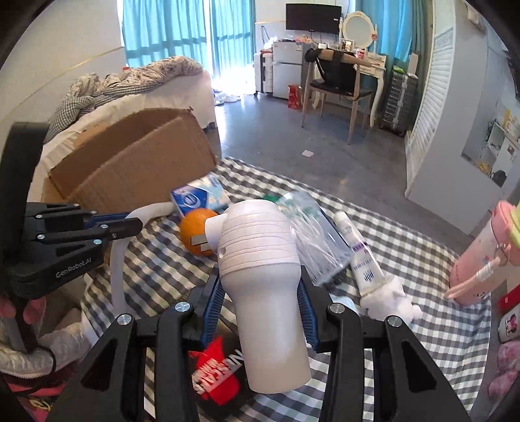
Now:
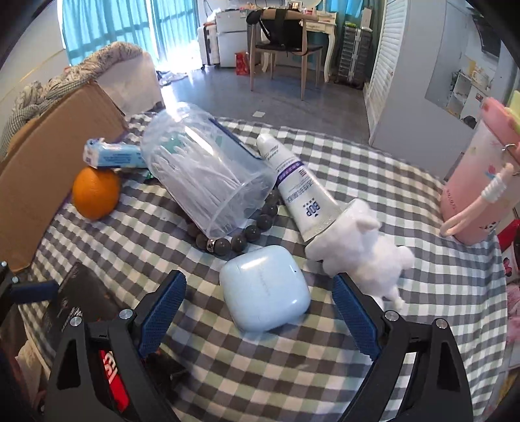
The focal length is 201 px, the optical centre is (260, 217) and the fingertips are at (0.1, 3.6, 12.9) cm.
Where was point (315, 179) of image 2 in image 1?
[372, 254]
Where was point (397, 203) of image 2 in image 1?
[419, 274]
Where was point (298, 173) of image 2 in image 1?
[363, 251]
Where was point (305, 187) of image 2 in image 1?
[366, 261]
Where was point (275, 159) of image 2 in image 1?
[349, 237]
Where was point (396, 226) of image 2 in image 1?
[415, 289]
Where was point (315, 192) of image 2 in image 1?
[372, 266]
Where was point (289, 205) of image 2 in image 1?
[354, 271]
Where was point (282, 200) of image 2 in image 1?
[350, 267]
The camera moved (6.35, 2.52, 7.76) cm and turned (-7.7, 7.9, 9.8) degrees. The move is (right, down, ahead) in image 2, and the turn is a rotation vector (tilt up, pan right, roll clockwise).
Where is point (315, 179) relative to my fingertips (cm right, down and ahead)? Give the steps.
Match in image 1: (372, 254)
Lens distortion: too large to triangulate
Estimated depth ≈ 14.2 cm
Right of the camera ≈ 4.1 cm
Down from the camera ≈ -2.9 cm
Offset = (right, down, depth) - fingertips = (4.1, -2.9, 14.2) - (0.1, 3.6, 12.9) = (4.0, -6.5, 1.3) cm
Between the fingers? no
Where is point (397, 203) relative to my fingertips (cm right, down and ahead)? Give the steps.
Match in image 1: (419, 274)
Lens distortion: too large to triangulate
Estimated depth ≈ 15.6 cm
Right of the camera ≈ 13.0 cm
Down from the camera ≈ -1.4 cm
Offset = (right, down, depth) - fingertips = (13.0, -1.4, 15.6) - (0.1, 3.6, 12.9) = (12.9, -5.0, 2.7) cm
Between the fingers? no
